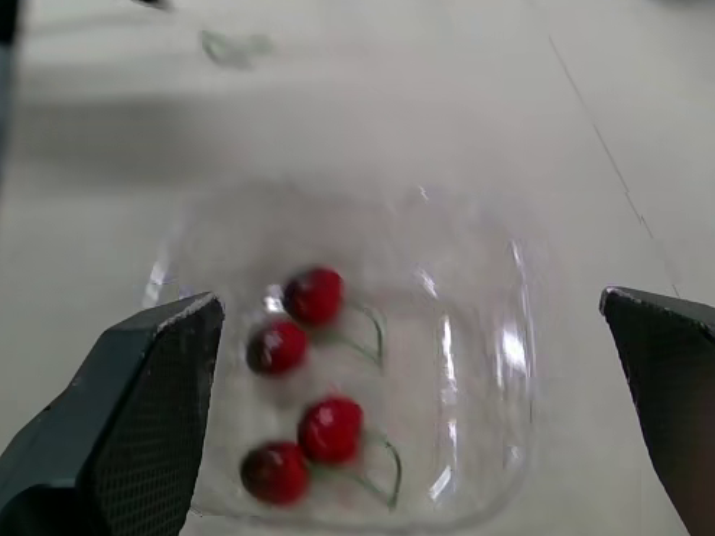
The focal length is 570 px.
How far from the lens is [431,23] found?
43.8 centimetres

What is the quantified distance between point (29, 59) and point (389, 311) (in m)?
0.308

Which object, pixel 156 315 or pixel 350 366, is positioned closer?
pixel 156 315

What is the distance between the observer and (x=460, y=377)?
0.292 metres

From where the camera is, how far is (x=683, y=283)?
33.5cm

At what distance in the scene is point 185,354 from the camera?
8.1 cm

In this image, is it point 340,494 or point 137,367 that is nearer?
point 137,367

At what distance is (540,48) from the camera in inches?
17.11

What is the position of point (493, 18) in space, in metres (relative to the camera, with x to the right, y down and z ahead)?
(0.110, -0.201, 0.448)

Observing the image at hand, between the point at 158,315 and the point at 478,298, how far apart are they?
25.0 cm

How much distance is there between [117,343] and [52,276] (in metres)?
0.275

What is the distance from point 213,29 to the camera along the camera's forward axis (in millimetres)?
416

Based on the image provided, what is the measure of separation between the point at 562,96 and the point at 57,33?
0.370m

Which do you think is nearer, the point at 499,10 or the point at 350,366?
the point at 350,366

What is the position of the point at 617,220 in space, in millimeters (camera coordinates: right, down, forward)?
(167, -30, 356)

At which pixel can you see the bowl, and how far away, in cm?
(478, 350), 29.9 cm

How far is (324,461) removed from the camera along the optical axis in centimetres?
25.4

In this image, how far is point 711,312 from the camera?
0.078 meters
